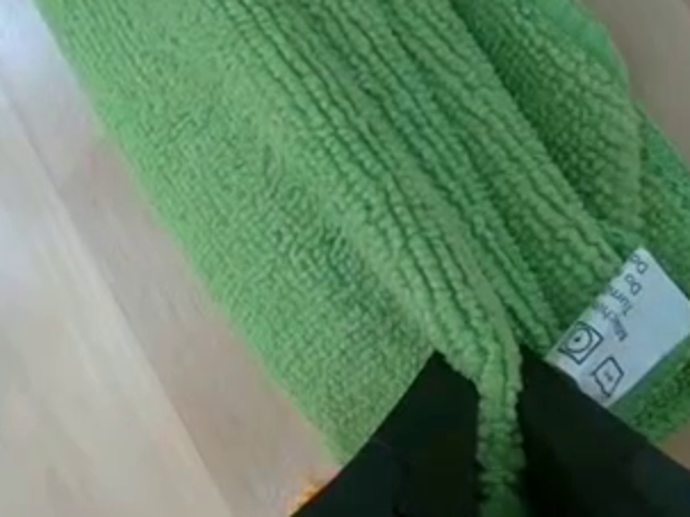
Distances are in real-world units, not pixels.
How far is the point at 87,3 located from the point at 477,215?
0.097 metres

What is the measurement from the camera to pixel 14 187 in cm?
20.7

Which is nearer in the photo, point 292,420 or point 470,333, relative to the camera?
point 470,333

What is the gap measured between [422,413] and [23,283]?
16.2cm

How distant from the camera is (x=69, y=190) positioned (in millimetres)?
196

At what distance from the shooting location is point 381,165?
0.111 m

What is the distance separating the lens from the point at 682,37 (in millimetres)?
111

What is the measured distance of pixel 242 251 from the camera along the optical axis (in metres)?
0.143

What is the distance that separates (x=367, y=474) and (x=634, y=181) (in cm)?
6.5

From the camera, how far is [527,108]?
11.5 centimetres

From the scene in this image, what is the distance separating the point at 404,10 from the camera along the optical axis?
11.9cm

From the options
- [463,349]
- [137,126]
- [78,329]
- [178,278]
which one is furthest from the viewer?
[78,329]

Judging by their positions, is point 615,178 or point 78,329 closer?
point 615,178

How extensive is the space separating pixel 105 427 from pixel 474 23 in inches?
5.61

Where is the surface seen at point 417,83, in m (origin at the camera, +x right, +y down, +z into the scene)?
(0.012, -0.027, 0.115)

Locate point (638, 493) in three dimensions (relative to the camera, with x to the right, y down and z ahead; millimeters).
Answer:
(25, 20, 61)

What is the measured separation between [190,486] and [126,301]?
4.8 cm

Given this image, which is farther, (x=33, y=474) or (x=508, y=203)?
(x=33, y=474)

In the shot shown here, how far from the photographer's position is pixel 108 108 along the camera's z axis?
0.161 metres

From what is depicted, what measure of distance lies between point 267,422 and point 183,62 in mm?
80

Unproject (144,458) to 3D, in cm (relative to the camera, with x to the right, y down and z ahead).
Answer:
(-5.0, 5.1, 19.4)

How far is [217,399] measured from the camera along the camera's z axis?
0.177 m

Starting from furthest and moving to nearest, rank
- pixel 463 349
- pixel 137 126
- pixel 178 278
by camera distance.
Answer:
pixel 178 278
pixel 137 126
pixel 463 349
